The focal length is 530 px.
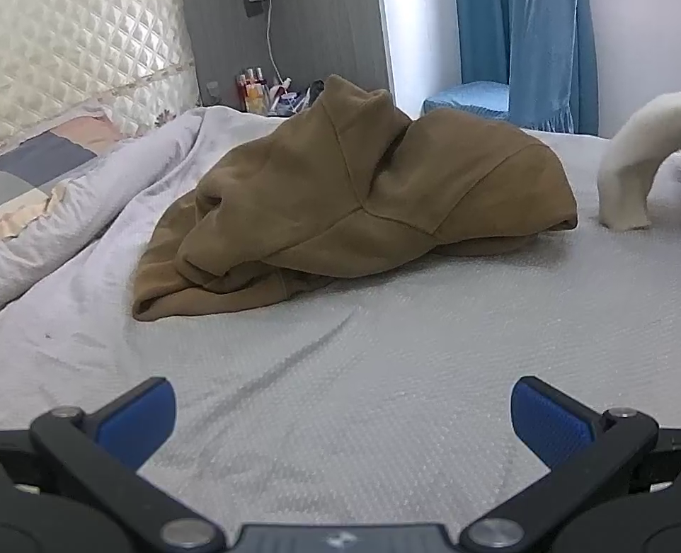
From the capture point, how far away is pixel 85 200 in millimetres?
817

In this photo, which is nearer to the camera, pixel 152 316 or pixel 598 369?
pixel 598 369

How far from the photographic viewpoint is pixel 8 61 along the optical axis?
985mm

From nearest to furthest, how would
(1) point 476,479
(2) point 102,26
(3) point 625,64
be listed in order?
(1) point 476,479 → (2) point 102,26 → (3) point 625,64

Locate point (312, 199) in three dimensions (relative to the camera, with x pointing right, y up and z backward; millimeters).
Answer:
(-28, 77, -521)

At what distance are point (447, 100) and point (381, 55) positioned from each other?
1.323 feet

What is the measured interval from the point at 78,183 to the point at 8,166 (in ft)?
1.025

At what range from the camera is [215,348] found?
0.459m

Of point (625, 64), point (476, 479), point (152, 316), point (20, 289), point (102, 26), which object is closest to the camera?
point (476, 479)

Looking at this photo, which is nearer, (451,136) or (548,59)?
(451,136)

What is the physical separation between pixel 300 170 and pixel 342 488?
32.7 centimetres

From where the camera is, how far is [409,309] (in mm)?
471

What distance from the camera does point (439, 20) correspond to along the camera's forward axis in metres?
1.927

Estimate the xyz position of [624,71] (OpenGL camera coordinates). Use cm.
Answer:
(125.5, 90.4, -196.5)

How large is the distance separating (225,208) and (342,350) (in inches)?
7.52

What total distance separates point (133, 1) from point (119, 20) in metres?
0.078

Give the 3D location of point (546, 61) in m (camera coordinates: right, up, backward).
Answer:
(0.649, 0.674, -1.478)

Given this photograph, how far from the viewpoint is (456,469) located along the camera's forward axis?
12.52 inches

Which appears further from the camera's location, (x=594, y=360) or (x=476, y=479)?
(x=594, y=360)

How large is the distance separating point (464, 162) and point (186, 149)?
28.85 inches

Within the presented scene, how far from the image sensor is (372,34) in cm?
158.9

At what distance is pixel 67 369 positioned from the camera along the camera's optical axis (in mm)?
465

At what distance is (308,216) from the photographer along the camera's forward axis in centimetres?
50.9
